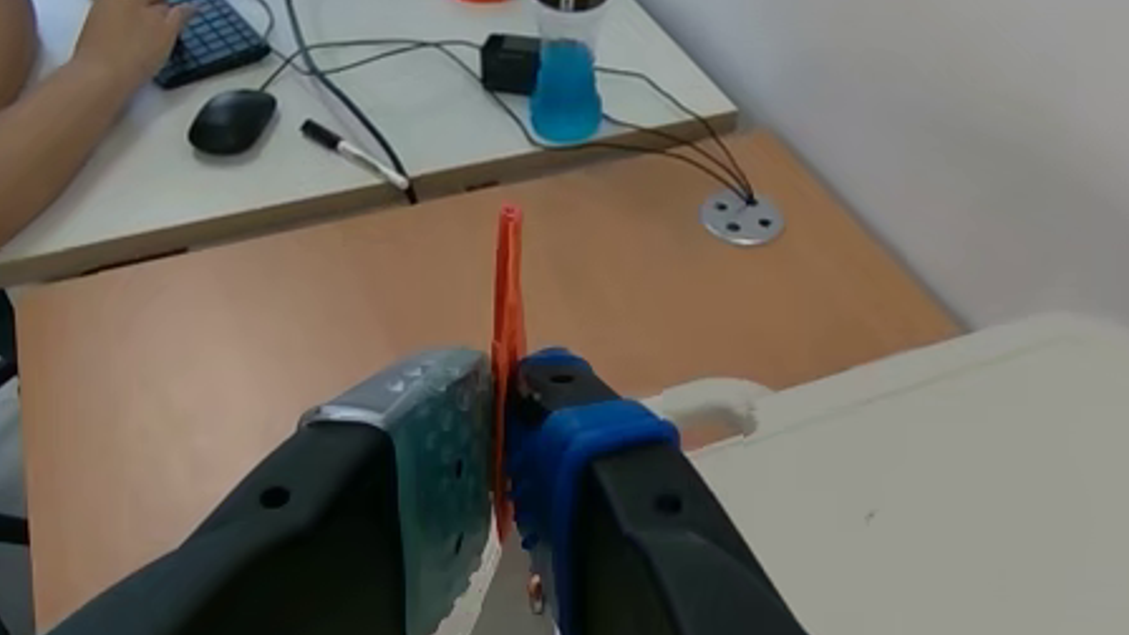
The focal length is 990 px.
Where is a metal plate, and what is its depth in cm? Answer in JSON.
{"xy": [737, 220], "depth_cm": 88.5}
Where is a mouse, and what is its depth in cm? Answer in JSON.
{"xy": [225, 129], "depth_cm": 89.1}
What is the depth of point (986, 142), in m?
0.731
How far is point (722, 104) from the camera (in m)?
0.999
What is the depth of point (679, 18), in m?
1.098
